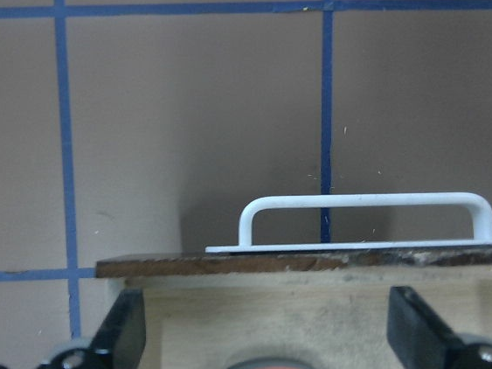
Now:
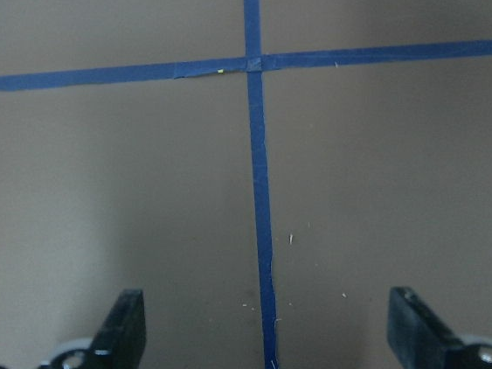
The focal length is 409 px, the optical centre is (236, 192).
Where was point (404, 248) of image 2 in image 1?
[423, 142]
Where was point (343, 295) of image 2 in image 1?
[379, 171]
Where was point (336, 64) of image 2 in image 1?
[384, 9]
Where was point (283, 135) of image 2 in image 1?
[344, 57]
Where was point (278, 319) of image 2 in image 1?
[332, 187]
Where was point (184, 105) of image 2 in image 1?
[278, 31]
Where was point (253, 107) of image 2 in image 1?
[325, 36]
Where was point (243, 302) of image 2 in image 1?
[309, 173]
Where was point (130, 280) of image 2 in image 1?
[232, 152]
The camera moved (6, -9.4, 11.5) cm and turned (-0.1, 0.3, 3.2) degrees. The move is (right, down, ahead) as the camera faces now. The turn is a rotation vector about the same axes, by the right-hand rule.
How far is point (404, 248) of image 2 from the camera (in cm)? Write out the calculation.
Same point in image 1: (423, 142)
Lens distortion: small
Corrected for the turn = (423, 142) rotated by (0.1, -0.3, -3.2) degrees = (417, 131)
Disparity in y = 131 - 248 = -117 px
Pixels from centre = 131 - 192 = -61 px
Depth = (focal length · move down - pixels from centre · move ahead) / disparity = (409 · (-9.4) - (-61) · 11.5) / (-117) = (-3844.6 - (-701.5)) / (-117) = -3143.1 / (-117) = 26.9 cm
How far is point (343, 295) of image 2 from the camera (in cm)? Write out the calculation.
Same point in image 1: (379, 171)
Lens distortion: small
Corrected for the turn = (379, 171) rotated by (0.1, -0.3, -3.2) degrees = (375, 162)
Disparity in y = 162 - 295 = -133 px
Pixels from centre = 162 - 192 = -30 px
Depth = (focal length · move down - pixels from centre · move ahead) / disparity = (409 · (-9.4) - (-30) · 11.5) / (-133) = (-3844.6 - (-345)) / (-133) = -3499.6 / (-133) = 26.3 cm
